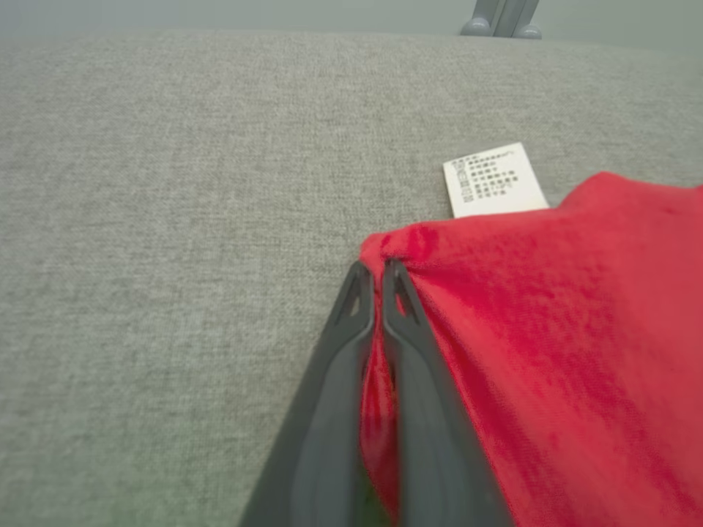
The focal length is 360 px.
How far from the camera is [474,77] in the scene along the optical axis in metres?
0.15

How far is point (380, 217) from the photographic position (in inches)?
4.14

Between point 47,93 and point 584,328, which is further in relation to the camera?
point 47,93

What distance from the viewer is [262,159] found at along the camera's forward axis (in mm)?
117

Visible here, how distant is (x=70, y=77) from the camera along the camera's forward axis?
0.14 metres

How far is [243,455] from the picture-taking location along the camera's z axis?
0.07 m

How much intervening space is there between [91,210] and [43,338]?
0.128 feet

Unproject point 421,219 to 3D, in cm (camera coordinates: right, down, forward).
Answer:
(2.1, -1.3, 10.5)

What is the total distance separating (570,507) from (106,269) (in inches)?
4.76

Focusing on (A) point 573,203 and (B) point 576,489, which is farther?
(A) point 573,203

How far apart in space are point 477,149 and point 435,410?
0.307 ft

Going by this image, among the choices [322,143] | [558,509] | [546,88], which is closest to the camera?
[558,509]

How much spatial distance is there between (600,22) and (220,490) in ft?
2.02

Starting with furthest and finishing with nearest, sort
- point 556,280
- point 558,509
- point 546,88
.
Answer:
point 546,88
point 556,280
point 558,509

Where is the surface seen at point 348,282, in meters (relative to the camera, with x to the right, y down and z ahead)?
(0.000, 0.005, 0.092)

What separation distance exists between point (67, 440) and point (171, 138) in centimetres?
9.3

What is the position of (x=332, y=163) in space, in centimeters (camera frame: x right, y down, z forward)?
(-0.6, -3.3, 11.7)

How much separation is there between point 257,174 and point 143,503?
0.287 ft

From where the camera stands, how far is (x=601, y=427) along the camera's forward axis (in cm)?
7.7

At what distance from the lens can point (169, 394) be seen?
0.08 m

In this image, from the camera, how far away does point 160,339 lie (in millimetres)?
87

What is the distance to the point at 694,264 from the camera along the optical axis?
0.311ft

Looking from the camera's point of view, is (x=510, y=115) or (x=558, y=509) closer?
(x=558, y=509)
